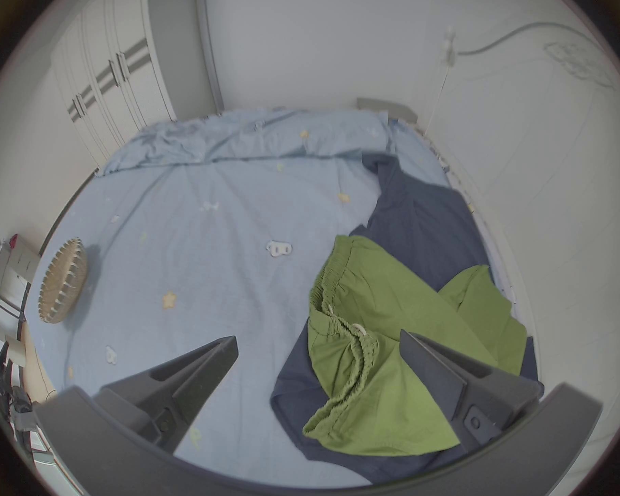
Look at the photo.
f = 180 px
Pixel [268, 99] is less than 2000 mm from camera, true? Answer yes or no.
Answer: yes
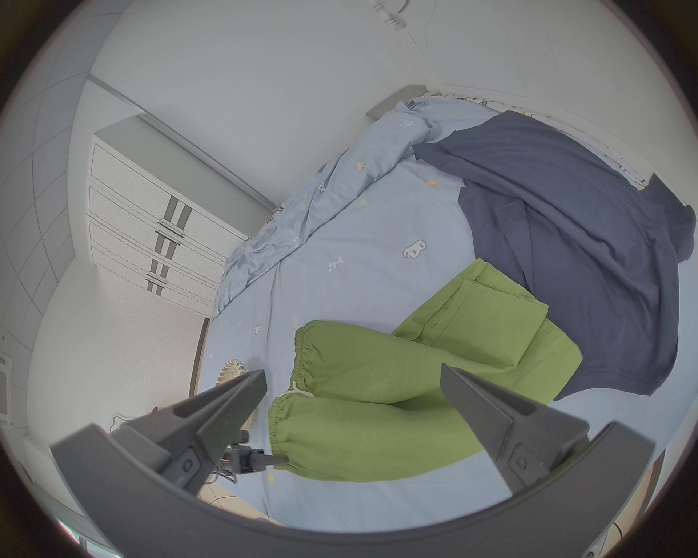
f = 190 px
Pixel [389, 356] is less than 110 mm from camera, true? Answer yes or no.
Answer: no
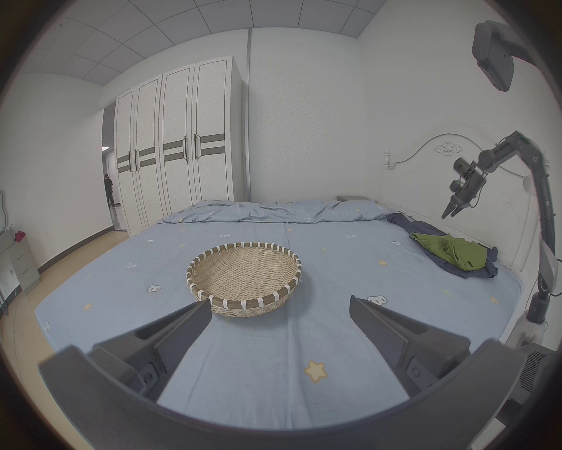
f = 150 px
Pixel [287, 211] is less than 500 mm from camera, true? Answer yes or no.
Answer: no
